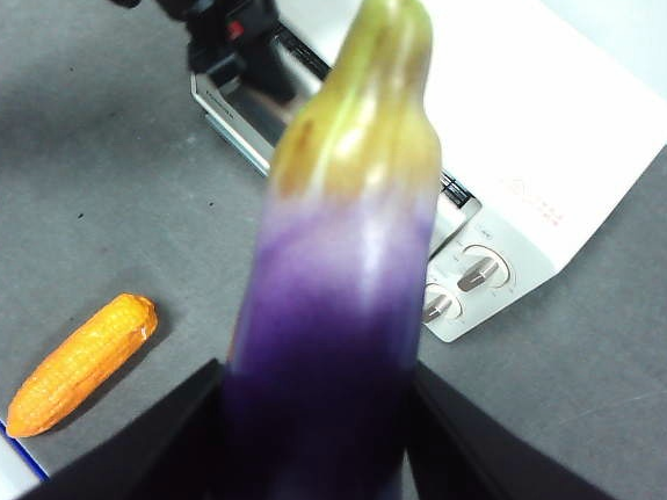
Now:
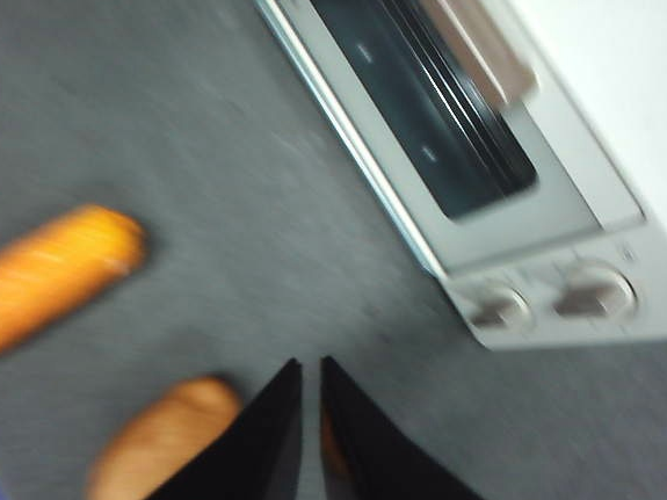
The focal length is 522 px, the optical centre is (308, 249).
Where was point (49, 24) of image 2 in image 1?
[66, 177]
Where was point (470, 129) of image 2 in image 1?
hidden
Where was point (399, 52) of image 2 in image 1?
hidden
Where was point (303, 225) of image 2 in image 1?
hidden
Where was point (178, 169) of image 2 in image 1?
[176, 257]
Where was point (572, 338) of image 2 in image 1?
[488, 309]
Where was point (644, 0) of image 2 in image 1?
[458, 63]
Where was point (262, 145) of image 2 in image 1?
[237, 225]
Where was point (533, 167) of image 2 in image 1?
hidden
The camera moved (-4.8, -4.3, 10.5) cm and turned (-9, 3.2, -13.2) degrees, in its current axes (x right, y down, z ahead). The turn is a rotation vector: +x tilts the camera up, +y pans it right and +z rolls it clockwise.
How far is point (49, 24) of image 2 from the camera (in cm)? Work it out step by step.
In image 1: (66, 177)
Lens distortion: small
Corrected for the turn = (66, 177) rotated by (9, -3.2, 13.2) degrees = (53, 26)
Shift in x = 53 − 49 = 4 px, too small to triangulate
Depth by eye ≈ 37.5 cm
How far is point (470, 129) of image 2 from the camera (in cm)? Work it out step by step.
In image 1: hidden, so can't triangulate
Depth by eye ≈ 30.1 cm
